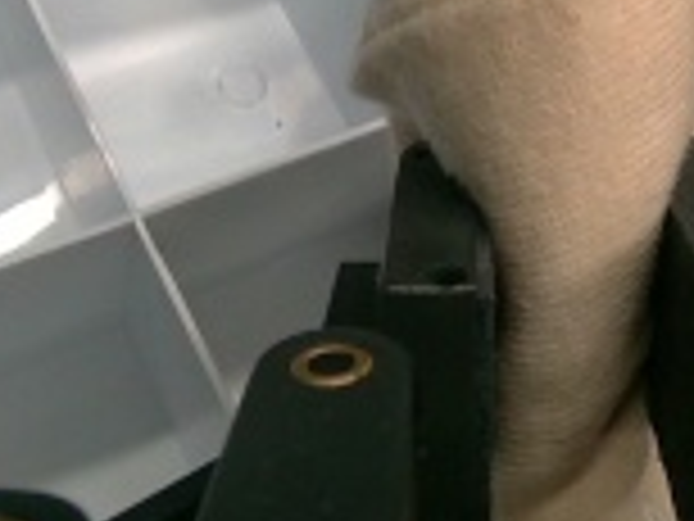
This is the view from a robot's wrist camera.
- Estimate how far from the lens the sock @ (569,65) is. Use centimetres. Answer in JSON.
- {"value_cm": 7.7}
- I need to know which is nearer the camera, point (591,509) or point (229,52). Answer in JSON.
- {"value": "point (591,509)"}
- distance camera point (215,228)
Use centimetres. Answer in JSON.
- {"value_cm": 17.1}
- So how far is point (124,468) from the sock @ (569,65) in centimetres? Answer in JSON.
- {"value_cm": 13.8}
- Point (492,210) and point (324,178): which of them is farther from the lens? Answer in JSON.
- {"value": "point (324,178)"}
